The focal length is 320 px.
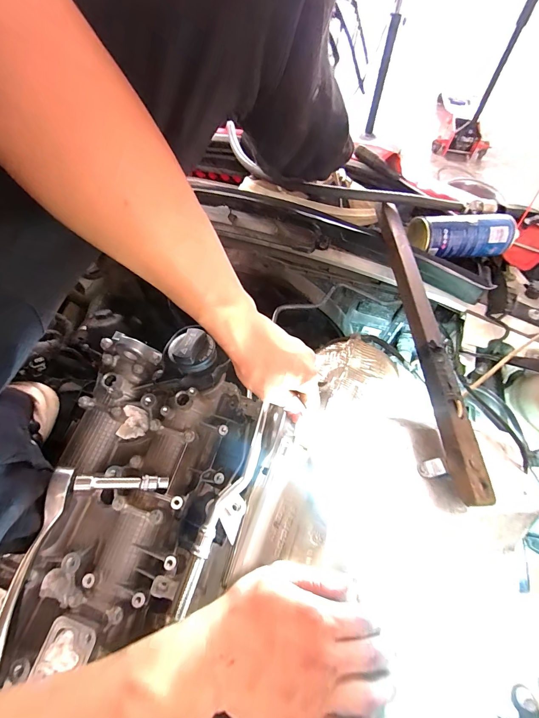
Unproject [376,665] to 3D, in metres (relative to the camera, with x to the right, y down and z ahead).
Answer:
(0.079, 0.226, 0.238)

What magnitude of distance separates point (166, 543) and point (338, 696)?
0.227 metres

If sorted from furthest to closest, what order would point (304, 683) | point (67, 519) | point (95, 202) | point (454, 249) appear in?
point (454, 249), point (67, 519), point (304, 683), point (95, 202)

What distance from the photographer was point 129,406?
41.1 cm

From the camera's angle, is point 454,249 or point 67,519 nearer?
point 67,519

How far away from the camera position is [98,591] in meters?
0.329

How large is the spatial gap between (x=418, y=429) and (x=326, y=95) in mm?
360

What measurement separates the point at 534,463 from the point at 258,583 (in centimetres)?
38.5

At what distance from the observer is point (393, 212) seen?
512 millimetres

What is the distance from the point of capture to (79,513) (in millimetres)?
375

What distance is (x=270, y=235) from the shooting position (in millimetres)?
581

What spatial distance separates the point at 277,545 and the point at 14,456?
0.883ft

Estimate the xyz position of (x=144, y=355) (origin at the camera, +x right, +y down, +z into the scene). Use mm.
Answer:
(-161, -5, 418)

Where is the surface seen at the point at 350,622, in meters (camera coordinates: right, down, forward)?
(0.061, 0.201, 0.247)

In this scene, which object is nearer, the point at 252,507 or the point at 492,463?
the point at 252,507

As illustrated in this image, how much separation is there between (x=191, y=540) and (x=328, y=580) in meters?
0.208

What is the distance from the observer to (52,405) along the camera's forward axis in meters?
0.459

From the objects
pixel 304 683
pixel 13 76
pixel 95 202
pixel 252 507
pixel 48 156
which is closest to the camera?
pixel 13 76

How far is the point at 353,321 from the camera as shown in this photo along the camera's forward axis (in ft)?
2.344

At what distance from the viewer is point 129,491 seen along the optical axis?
1.203 feet

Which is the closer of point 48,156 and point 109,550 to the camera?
point 48,156

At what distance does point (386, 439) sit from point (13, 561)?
41.9 centimetres

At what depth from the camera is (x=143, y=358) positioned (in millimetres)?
421
